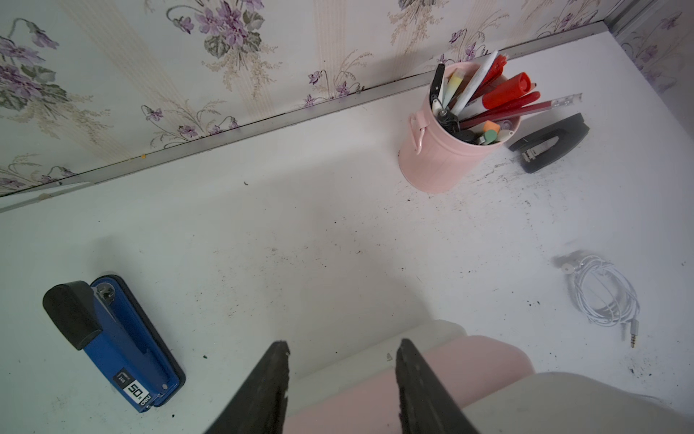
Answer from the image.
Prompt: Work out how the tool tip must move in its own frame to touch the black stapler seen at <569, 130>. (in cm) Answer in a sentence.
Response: Move the gripper 32 cm right, 3 cm up and 29 cm forward.

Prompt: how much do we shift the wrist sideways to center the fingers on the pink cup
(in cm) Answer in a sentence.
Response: The left-right offset of the pink cup with respect to the end effector is 10 cm right.

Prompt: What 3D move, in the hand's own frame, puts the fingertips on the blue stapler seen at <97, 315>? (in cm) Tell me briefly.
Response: Go 25 cm left, 11 cm down and 11 cm forward.

